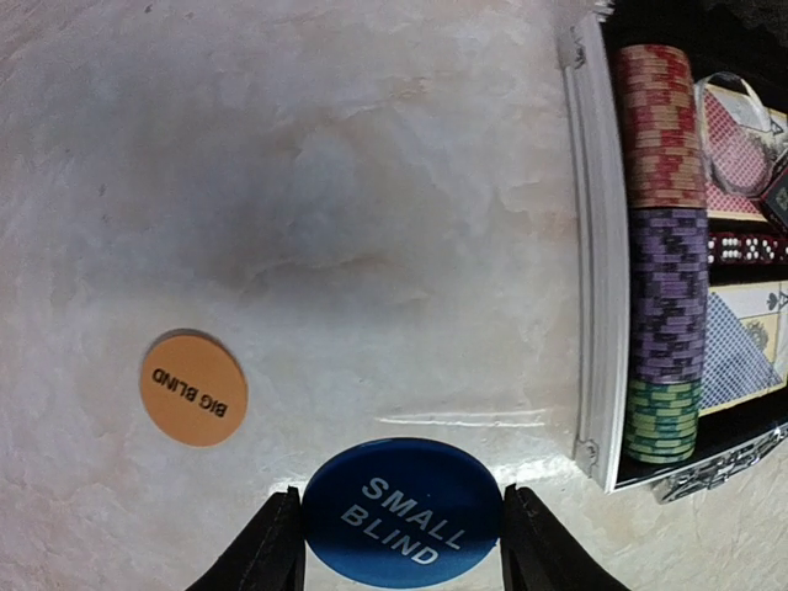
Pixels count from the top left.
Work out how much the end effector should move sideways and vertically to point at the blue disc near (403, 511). 0.1 centimeters to the right and 0.4 centimeters up
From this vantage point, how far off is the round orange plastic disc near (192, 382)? About 16.5 centimeters
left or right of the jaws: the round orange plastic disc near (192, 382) Left
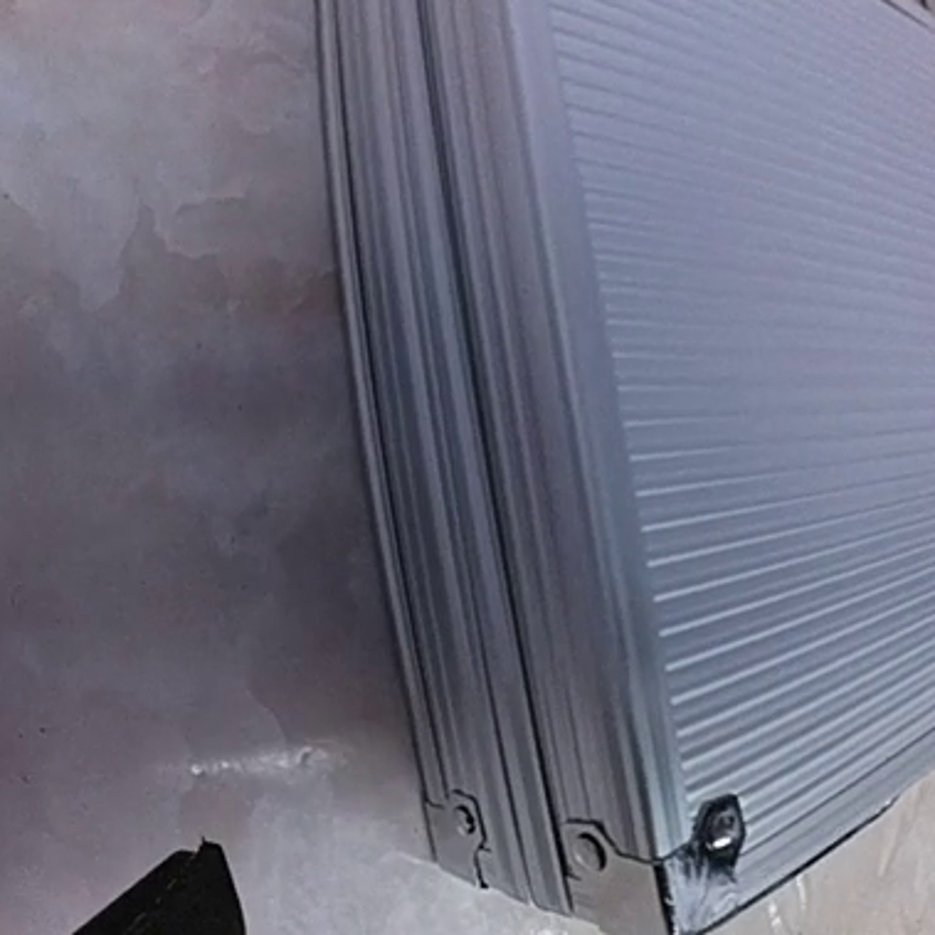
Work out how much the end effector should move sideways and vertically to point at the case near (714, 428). 1.9 centimeters to the right and 3.5 centimeters up
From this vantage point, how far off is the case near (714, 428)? About 13.2 centimeters
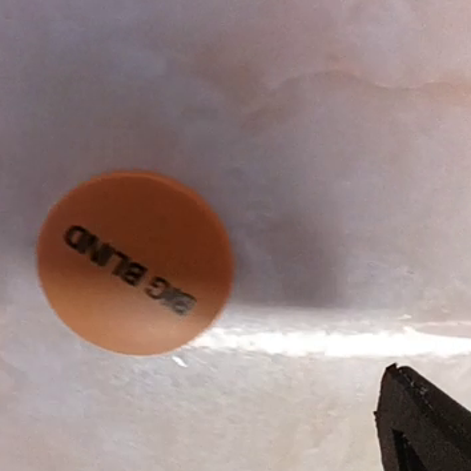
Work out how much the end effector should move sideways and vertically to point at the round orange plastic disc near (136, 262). 1.1 centimeters to the left and 1.9 centimeters up
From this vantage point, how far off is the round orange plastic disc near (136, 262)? About 11.1 centimeters
